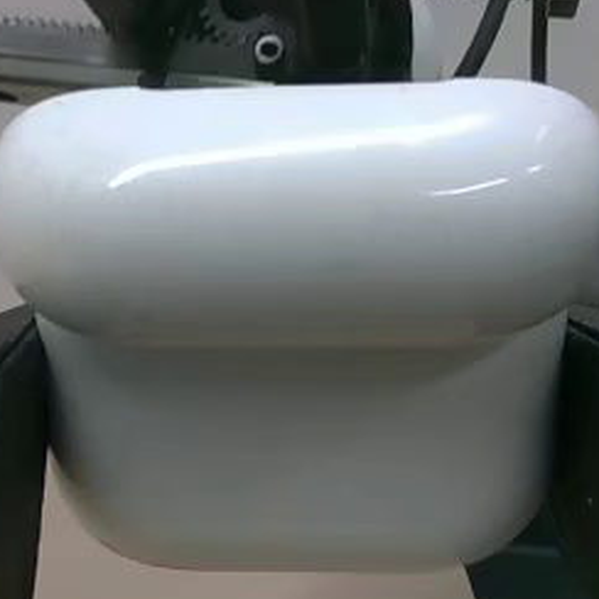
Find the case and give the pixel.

(298, 332)

